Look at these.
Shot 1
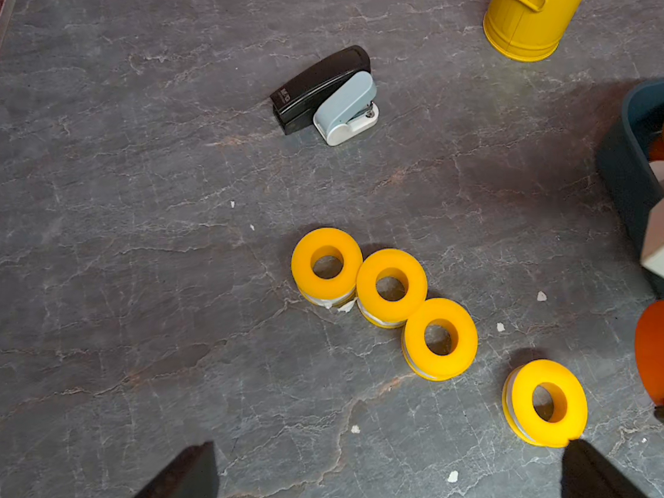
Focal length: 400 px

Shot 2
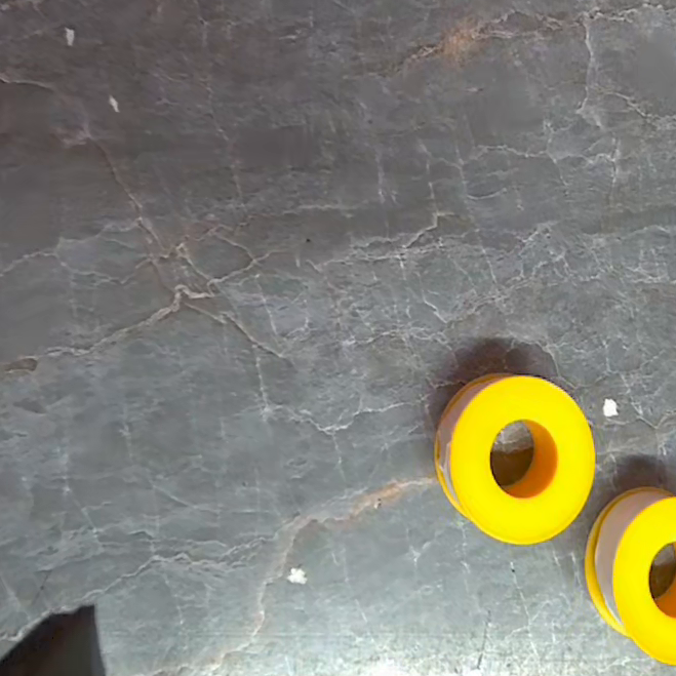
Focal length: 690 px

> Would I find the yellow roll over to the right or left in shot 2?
right
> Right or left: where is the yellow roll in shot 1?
right
